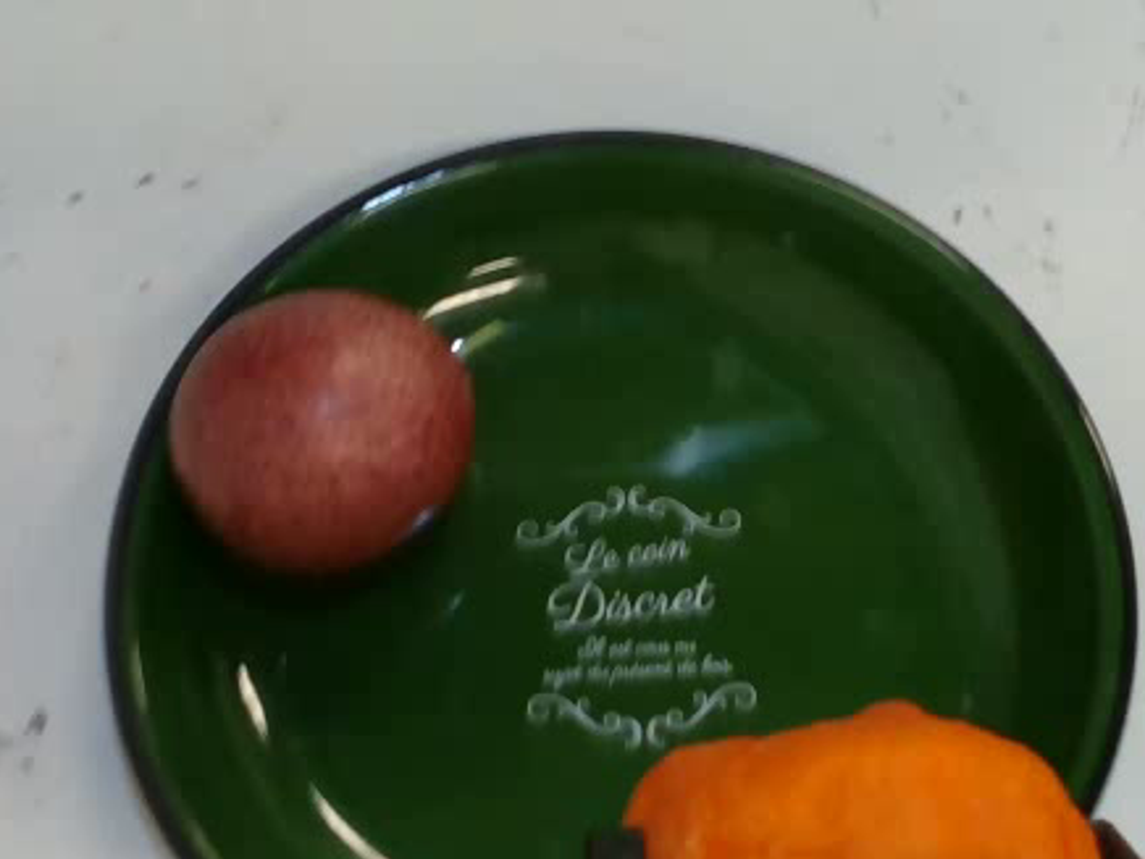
**Question:** I'd like the distance from the camera to the green plate. Give it in centimeters. Digits only.
**Answer:** 38.8

**Question:** How far does the speckled red fruit at (324, 408) sit from the green plate at (789, 484) (centimeters)? Digits only.
**Answer:** 12.0

**Question:** Edge to edge, how wide is the speckled red fruit at (324, 408) (centimeters)? Digits only.
**Answer:** 6.5

**Question:** At what distance from the camera does the speckled red fruit at (324, 408) appear (centimeters)? Digits only.
**Answer:** 33.0

